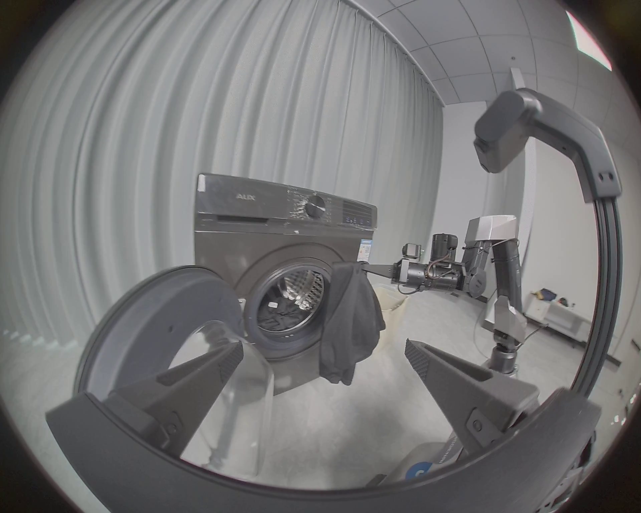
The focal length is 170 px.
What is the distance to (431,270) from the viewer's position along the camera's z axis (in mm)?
338

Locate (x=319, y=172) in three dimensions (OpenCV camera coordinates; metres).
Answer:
(-0.007, -0.541, 1.068)

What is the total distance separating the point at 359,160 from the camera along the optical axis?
1195 millimetres

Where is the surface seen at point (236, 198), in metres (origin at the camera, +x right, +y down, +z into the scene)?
(-0.183, -0.126, 0.347)

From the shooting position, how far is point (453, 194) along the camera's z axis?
81.11 inches

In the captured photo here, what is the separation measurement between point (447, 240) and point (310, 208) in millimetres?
344

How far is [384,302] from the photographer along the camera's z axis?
1211mm

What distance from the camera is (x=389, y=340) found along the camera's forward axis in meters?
1.103

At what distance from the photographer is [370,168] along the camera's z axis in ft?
4.219

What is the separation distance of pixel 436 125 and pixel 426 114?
0.371 metres

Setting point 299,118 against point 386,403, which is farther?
point 299,118

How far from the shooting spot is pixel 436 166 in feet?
6.647

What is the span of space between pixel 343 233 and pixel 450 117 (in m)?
3.186

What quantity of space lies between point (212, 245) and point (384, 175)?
1489 mm

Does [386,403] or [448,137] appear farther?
[448,137]

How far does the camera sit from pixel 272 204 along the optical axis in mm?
399

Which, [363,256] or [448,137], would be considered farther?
[448,137]

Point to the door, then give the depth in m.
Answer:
(174, 321), 0.145 m
